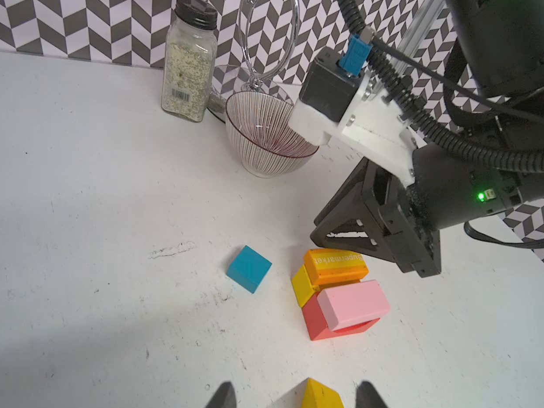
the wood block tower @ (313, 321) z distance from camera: 0.250 m
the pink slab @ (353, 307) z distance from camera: 0.234 m
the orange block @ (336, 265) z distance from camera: 0.261 m
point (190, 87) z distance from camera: 0.364 m
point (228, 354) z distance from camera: 0.219 m
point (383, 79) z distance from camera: 0.172 m
